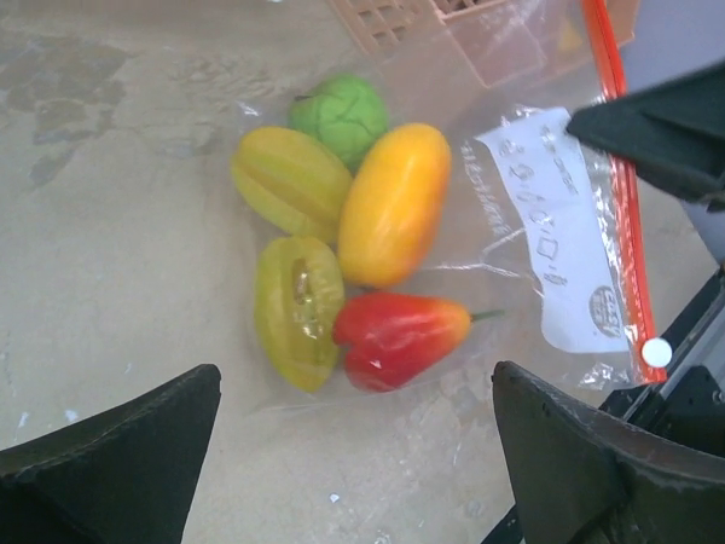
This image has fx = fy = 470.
Query: From the camera's view, which side of the gripper, left or right, is the same side the white slider is on?
Result: Right.
Query: Answer true or false: in the wrist camera view, the gripper is to the left of the white slider.
Result: True.
Query: Rotate the picture 90 degrees anticlockwise: which edge, bottom or top, is the red zip strip now closer to?
Result: Top.
